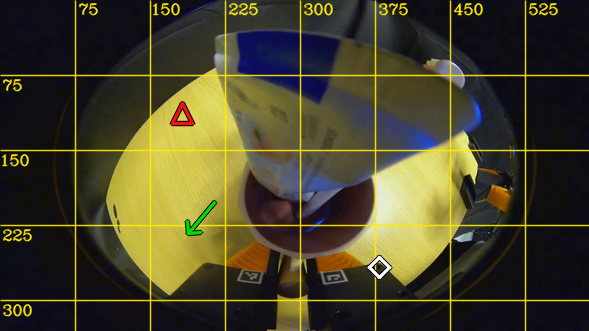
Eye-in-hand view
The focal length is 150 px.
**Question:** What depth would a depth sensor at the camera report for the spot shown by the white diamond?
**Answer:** About 59 mm.

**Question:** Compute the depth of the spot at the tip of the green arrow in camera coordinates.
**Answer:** About 176 mm.

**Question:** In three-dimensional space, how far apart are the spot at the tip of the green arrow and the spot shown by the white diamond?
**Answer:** About 261 mm.

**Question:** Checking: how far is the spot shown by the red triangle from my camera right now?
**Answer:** About 235 mm.

